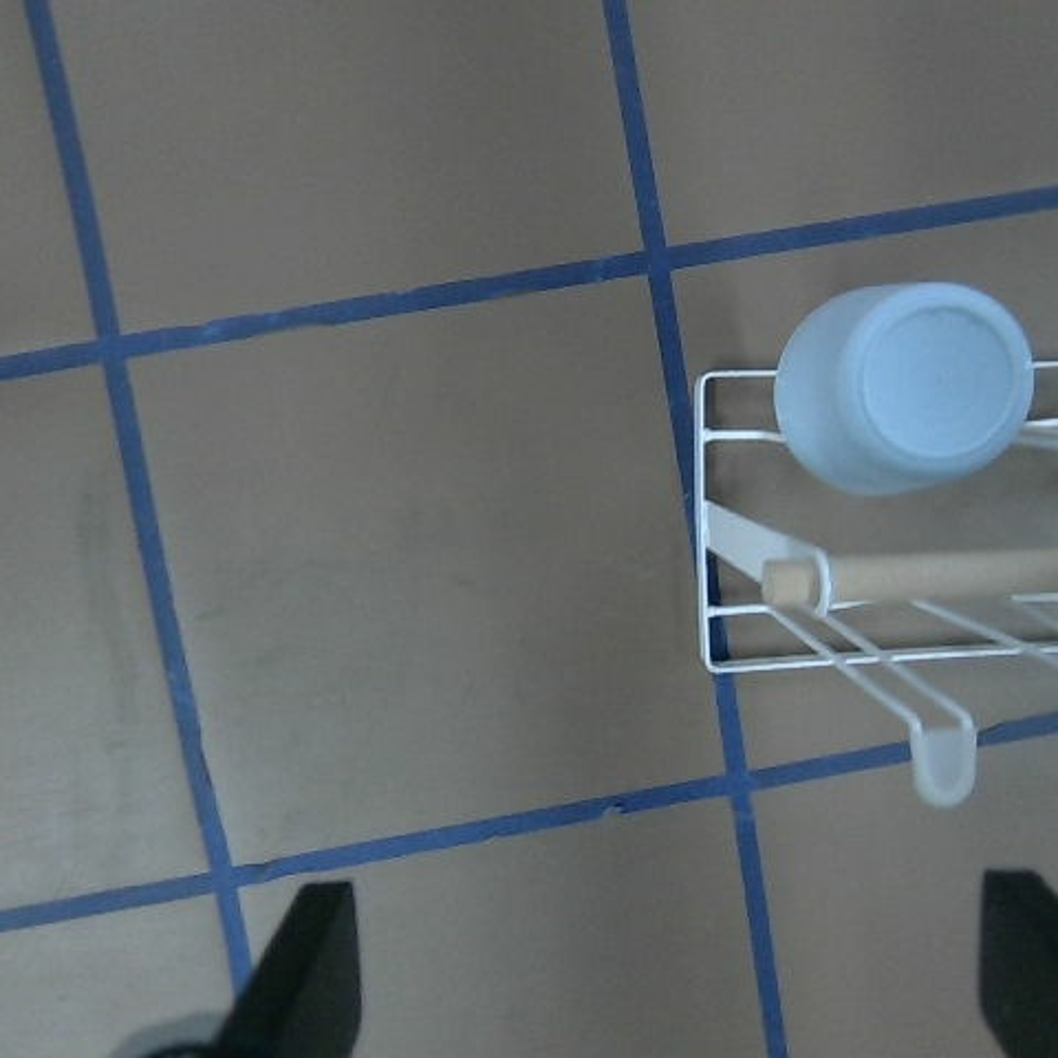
Width of the cup please. Answer in meters.
=> approx. 0.062 meters
what length is the cup
Answer in meters.
=> approx. 0.087 meters
